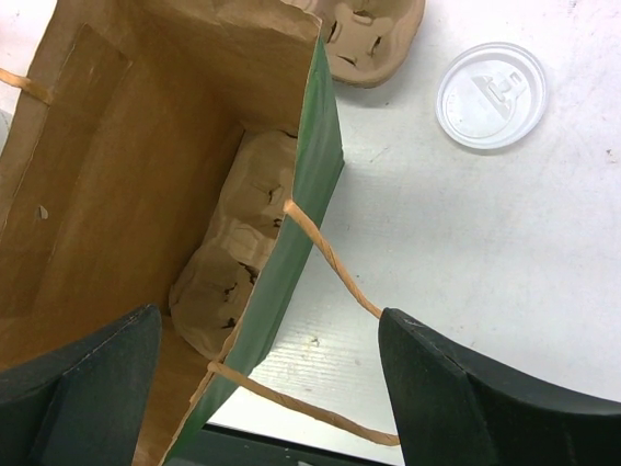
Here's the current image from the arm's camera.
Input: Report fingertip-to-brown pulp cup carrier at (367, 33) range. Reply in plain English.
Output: That's about 356 mm.
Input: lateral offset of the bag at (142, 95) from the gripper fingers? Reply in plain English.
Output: 78 mm to the left or so.
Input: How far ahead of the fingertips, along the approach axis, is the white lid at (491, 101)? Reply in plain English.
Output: Close to 282 mm.
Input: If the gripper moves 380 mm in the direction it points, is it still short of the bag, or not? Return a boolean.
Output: False
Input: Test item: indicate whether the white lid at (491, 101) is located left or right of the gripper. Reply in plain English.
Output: The answer is right.
